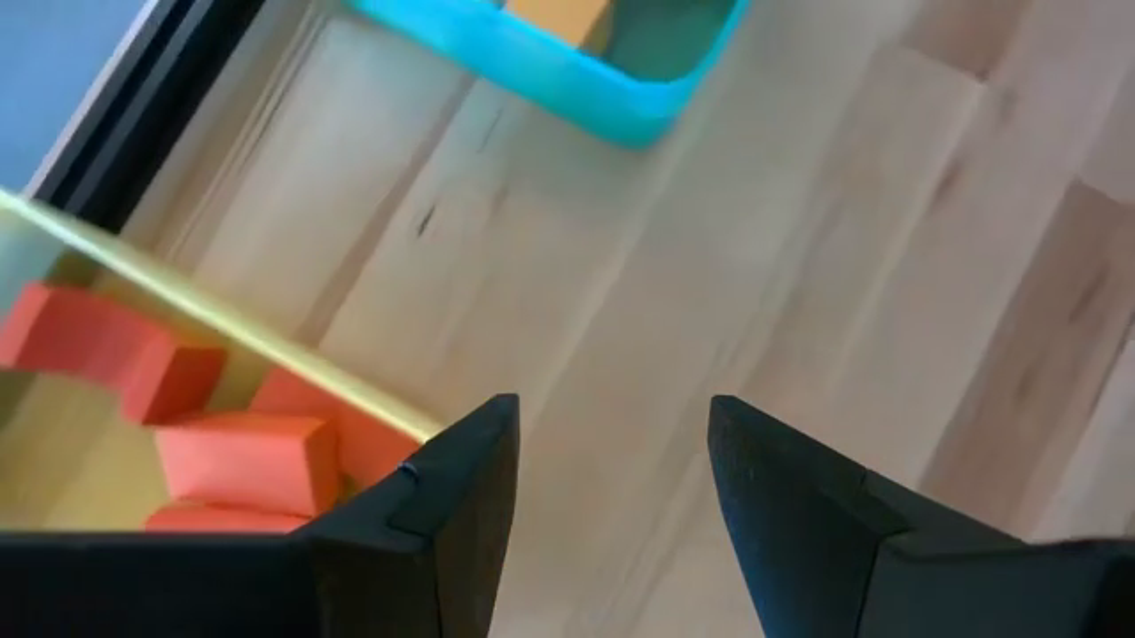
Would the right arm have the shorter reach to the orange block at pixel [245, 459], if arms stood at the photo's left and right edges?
no
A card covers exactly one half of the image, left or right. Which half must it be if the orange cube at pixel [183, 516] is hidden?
left
